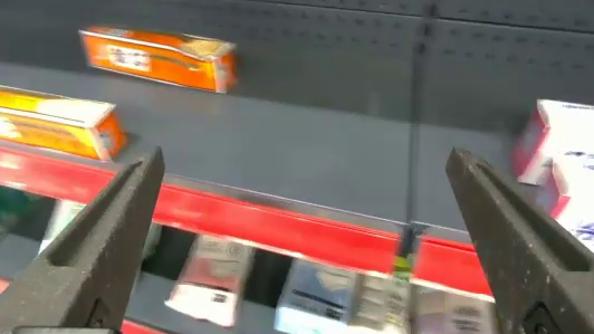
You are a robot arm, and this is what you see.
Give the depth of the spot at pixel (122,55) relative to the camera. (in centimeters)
42.5 centimeters
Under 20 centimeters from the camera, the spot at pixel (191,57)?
nope
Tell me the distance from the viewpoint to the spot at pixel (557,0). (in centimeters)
42.7 centimeters
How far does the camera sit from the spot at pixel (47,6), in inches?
21.3 inches
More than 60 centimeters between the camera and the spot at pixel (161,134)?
nope
